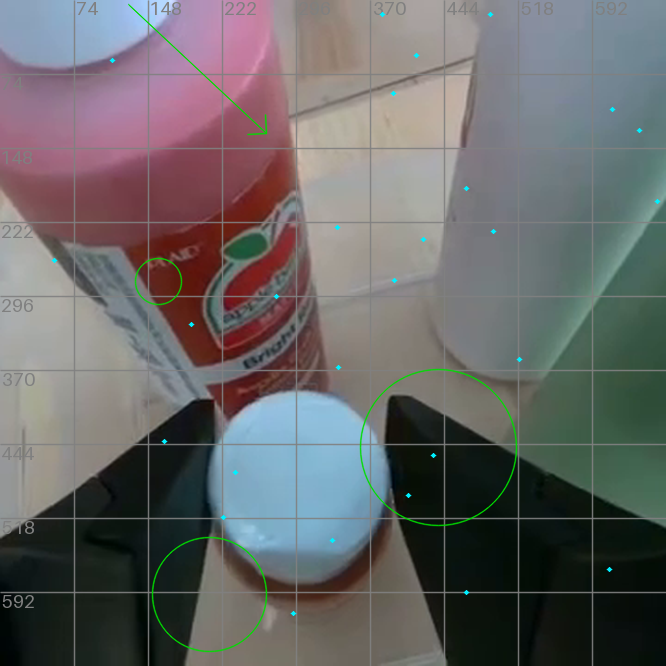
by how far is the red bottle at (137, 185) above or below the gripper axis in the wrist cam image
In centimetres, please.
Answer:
Up by 5 cm
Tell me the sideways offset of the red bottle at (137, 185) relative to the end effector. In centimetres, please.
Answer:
Left by 3 cm
